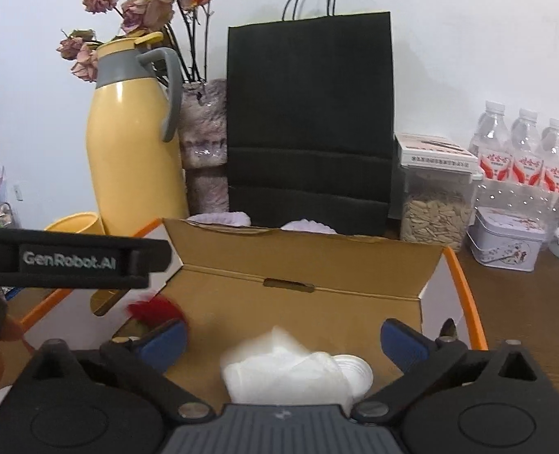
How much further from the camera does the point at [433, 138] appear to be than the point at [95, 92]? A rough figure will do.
7 cm
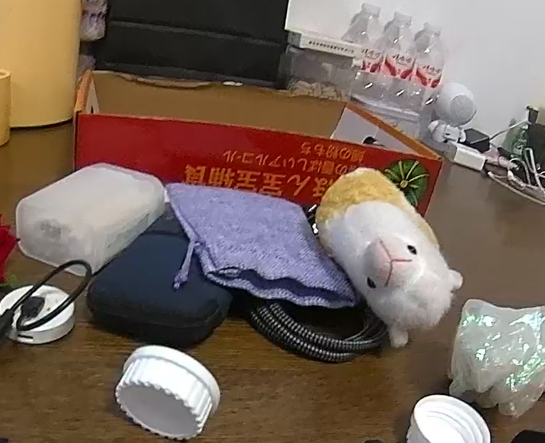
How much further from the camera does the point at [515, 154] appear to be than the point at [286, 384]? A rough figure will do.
74 cm
